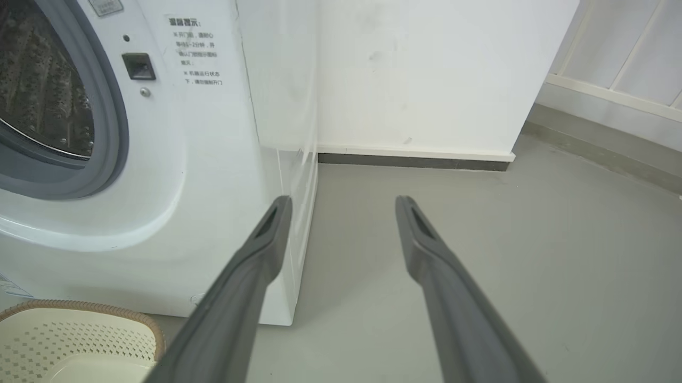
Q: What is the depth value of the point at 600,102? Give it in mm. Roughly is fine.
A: Close to 1121 millimeters.
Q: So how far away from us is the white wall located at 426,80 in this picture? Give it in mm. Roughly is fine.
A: Its depth is about 767 millimeters.
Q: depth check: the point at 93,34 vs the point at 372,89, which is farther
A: Farther: the point at 372,89
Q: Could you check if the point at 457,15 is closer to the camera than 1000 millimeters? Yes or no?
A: Yes
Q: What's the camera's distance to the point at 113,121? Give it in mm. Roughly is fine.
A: It's roughly 249 millimeters from the lens.
